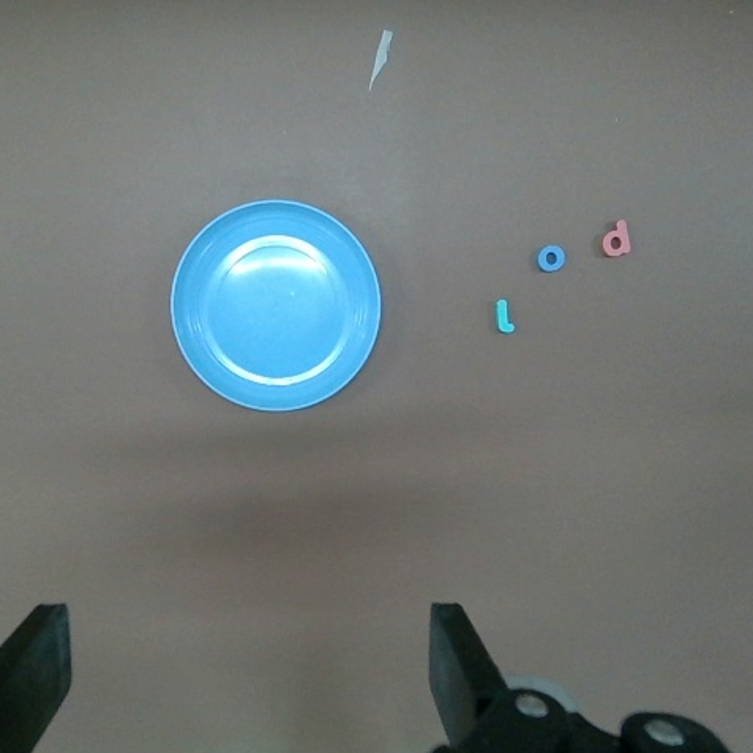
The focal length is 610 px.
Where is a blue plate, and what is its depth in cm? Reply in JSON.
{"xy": [277, 291], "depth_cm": 59.3}
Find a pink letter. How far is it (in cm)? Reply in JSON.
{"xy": [618, 240], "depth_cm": 58.4}
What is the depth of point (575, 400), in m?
0.609
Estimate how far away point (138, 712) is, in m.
0.665
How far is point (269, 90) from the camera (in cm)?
57.0
